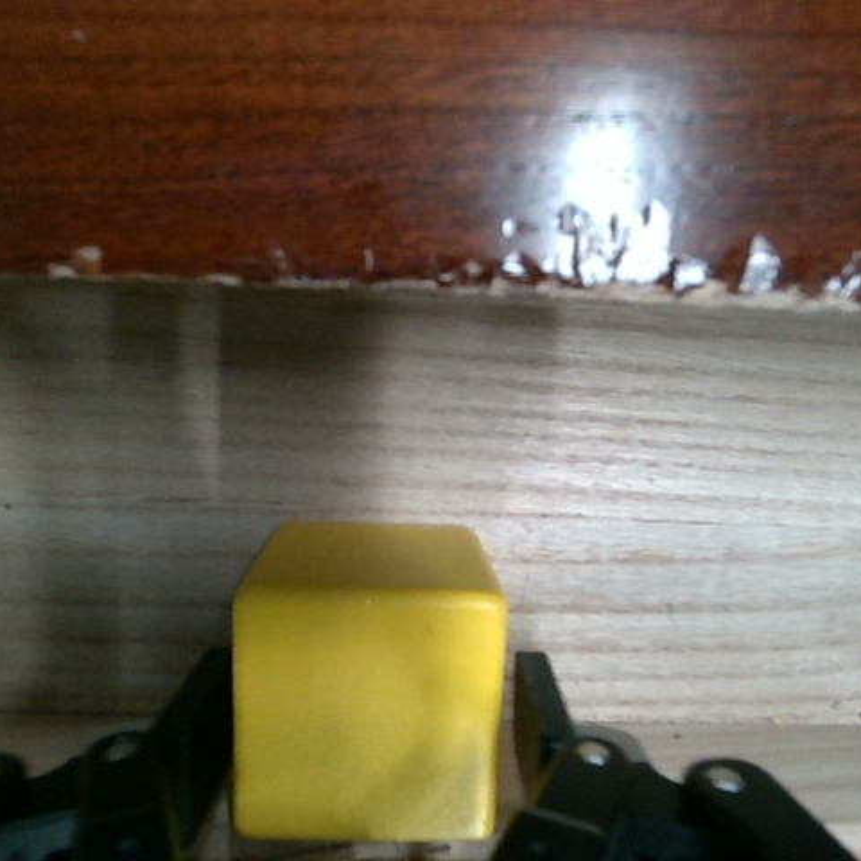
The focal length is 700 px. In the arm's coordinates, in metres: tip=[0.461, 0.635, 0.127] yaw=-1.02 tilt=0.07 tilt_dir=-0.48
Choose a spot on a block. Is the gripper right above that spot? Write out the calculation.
Block: at (366, 682)
Spot straight below the gripper: (382, 685)
Error right in the image ≈ -0.002 m
Error up in the image ≈ 0.018 m
Image right, in the arm's axes = (cos(yaw), sin(yaw)) = (cos(-1.02), sin(-1.02)) = (0.523, -0.852)
Image up, in the arm's axes = (-sin(yaw), cos(yaw)) = (0.852, 0.523)
Move = error right × image right + error up × image up = -0.002 × (0.523, -0.852) + 0.018 × (0.852, 0.523) = (0.014, 0.011) m
Goal = tip + move = (0.461, 0.635) + (0.014, 0.011) = (0.475, 0.646) m
Length of the move = √(0.014² + 0.011²) = 0.018 m
Lined up (within 0.02 m)? 0.018 < 0.02, so yes
